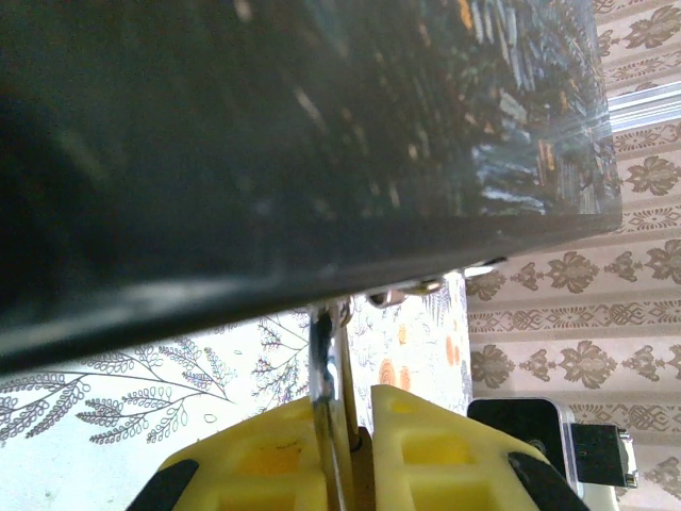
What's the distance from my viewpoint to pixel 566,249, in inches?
26.0in.
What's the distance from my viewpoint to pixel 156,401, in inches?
5.2in.
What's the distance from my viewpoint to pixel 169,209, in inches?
1.4in.
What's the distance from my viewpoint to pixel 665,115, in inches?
25.5in.
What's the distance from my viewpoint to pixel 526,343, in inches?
25.3in.
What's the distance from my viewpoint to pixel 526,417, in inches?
7.0in.
